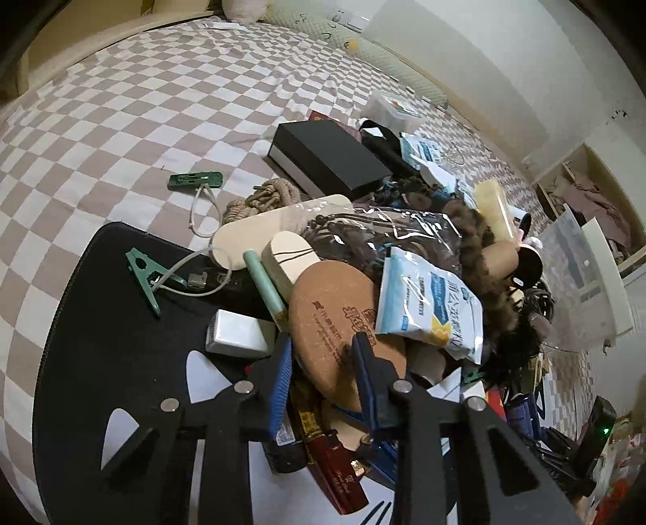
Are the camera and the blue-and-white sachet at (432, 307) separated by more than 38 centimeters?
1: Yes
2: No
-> 2
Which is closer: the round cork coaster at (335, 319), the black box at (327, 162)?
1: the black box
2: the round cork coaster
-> 2
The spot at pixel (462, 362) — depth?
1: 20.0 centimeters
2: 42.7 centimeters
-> 1
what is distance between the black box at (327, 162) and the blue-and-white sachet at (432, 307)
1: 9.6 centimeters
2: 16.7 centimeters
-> 2
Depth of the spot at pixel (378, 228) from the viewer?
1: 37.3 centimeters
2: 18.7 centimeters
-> 2
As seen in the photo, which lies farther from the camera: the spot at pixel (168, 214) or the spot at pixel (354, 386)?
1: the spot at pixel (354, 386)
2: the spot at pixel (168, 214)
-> 2
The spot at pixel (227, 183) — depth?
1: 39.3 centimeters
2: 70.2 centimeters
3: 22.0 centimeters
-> 3
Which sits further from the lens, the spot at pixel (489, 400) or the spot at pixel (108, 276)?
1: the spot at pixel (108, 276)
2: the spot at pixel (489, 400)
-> 2
